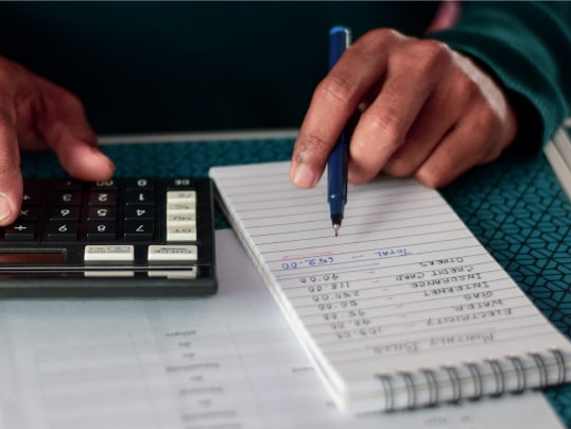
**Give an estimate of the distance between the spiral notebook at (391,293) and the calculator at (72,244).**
The distance separating the spiral notebook at (391,293) and the calculator at (72,244) is roughly 0.166 meters.

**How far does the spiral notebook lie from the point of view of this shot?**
The spiral notebook is at a depth of 0.536 meters.

